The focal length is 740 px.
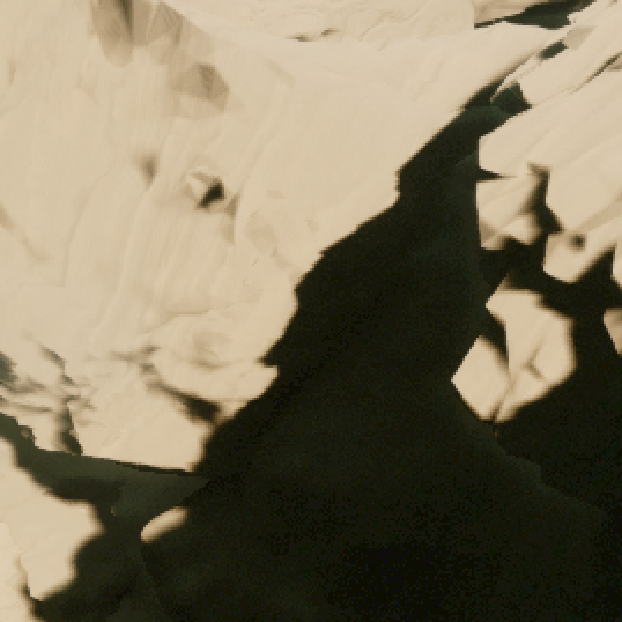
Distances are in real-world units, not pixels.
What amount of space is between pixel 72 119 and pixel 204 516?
12.5m

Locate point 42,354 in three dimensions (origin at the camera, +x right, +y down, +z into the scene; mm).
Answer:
(-8785, 1450, 22993)

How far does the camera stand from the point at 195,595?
19045 mm

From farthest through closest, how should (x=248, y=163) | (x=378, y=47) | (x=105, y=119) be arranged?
(x=378, y=47) → (x=105, y=119) → (x=248, y=163)

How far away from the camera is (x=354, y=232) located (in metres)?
21.0

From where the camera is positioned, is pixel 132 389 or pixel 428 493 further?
pixel 132 389

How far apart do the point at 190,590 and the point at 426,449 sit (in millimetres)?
7514

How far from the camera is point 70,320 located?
74.6ft

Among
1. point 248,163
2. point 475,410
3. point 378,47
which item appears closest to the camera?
point 475,410

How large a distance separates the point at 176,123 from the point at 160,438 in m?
9.13

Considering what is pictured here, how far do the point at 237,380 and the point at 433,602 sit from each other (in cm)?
804

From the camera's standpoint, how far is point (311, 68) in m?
20.4

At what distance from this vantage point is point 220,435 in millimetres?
22130

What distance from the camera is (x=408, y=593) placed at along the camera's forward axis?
16.4 m

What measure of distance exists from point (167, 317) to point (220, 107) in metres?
6.03

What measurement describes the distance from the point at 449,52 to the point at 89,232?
1150 centimetres

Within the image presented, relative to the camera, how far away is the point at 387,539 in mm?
16374

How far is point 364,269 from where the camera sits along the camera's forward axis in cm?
2068

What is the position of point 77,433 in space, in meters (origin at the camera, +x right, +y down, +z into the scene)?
(-7.73, 4.06, 23.13)

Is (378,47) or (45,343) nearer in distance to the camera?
(45,343)

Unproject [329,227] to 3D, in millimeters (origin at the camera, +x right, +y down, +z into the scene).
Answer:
(304, -2094, 20913)

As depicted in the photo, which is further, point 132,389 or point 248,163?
point 132,389

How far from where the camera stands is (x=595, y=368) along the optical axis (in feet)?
42.5
